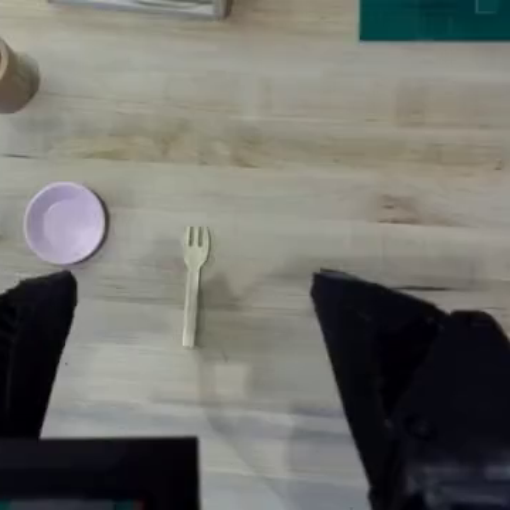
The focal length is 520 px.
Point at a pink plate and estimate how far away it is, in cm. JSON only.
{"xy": [65, 213], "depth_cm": 50.0}
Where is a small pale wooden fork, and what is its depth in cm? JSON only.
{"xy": [194, 241], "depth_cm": 49.1}
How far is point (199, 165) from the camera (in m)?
0.499
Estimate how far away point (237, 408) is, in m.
0.474
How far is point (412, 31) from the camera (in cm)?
49.2
